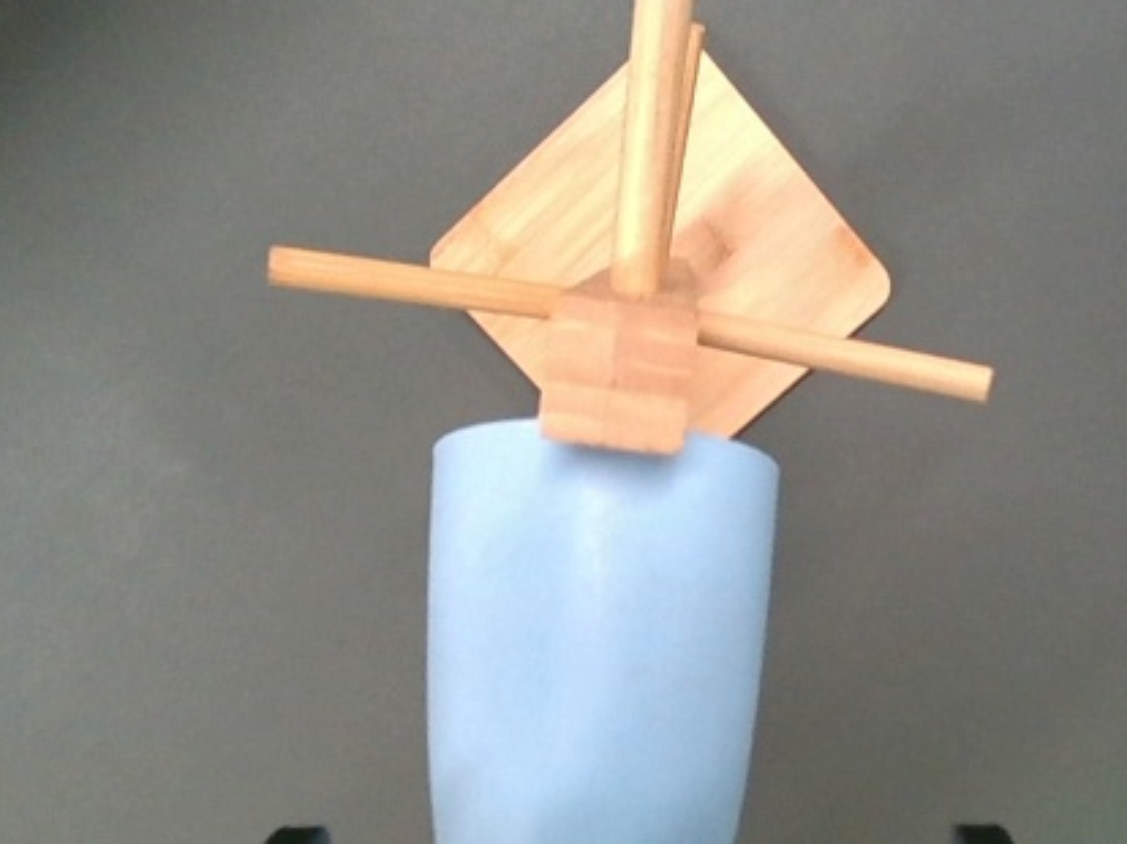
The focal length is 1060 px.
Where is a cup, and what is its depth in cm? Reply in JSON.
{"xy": [594, 575], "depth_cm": 20.0}
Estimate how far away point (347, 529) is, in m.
0.533
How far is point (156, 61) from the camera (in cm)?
47.8
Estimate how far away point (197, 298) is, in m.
0.504
